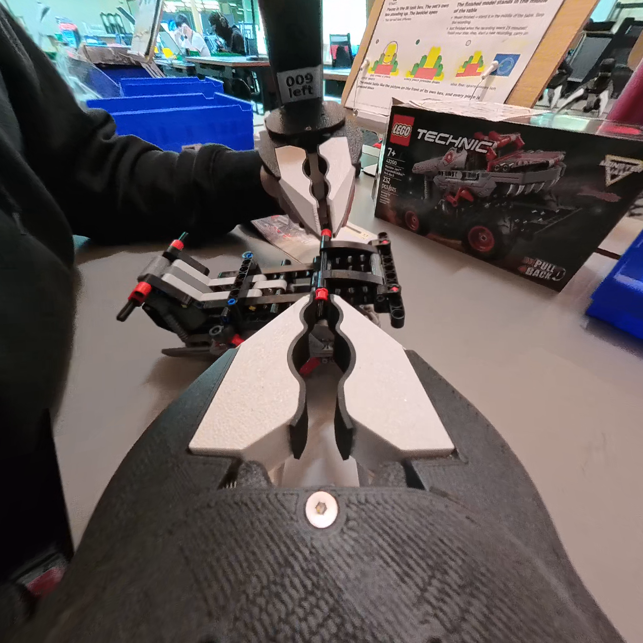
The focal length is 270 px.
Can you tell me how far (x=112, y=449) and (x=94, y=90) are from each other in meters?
1.072

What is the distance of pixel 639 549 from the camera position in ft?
0.479

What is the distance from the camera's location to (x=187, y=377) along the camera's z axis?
217 millimetres

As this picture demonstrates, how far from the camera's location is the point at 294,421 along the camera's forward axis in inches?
2.76

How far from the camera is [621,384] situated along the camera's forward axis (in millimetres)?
219

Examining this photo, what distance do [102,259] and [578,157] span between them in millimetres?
514

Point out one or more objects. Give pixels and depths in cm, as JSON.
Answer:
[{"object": "booklet", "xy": [278, 229], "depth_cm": 38.4}, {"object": "sign board", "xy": [452, 48], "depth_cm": 39.1}]

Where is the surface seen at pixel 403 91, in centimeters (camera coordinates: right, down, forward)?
(13.5, -37.6, 44.2)

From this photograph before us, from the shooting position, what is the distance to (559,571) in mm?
46

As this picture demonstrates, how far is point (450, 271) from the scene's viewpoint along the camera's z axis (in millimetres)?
328

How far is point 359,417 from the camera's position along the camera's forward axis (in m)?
0.071

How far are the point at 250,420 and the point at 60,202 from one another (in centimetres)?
40.1

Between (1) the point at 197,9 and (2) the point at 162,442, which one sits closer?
(2) the point at 162,442

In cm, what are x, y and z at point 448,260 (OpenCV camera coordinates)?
(16.3, -7.8, 34.6)

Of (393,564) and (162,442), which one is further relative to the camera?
(162,442)

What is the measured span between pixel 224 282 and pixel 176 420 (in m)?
0.133

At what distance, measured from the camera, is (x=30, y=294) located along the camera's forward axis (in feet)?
0.637

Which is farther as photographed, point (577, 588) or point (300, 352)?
point (300, 352)
